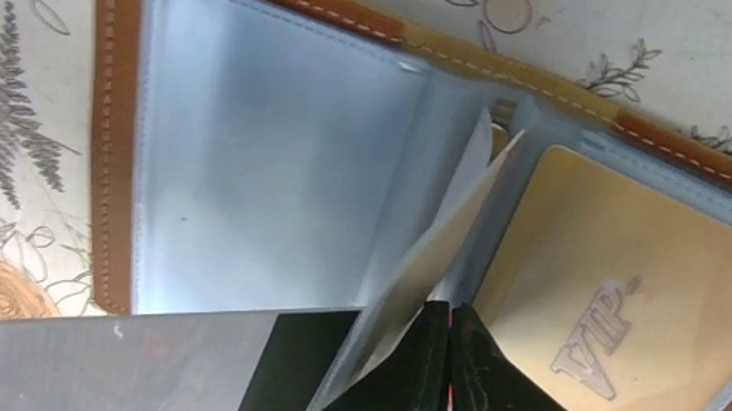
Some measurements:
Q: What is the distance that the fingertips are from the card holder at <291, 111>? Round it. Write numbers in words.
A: Six centimetres
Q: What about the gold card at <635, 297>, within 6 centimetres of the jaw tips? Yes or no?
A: Yes
